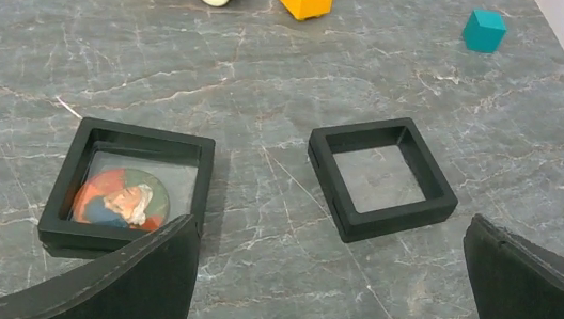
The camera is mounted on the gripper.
How far away from the viewer does the spot at (x=467, y=112) sit, in cm?

33.3

How far away from the viewer does the spot at (x=283, y=201) sit, in cm?

26.6

Length of the straight line joining the spot at (x=367, y=92) and the spot at (x=223, y=174), in cm?

12.7

Taking depth into account, what's the distance between the spot at (x=467, y=112) and the spot at (x=463, y=51), in cm?

7.7

Depth check: which is nearer the camera, the spot at (x=512, y=30) or the spot at (x=219, y=286)?

spot at (x=219, y=286)

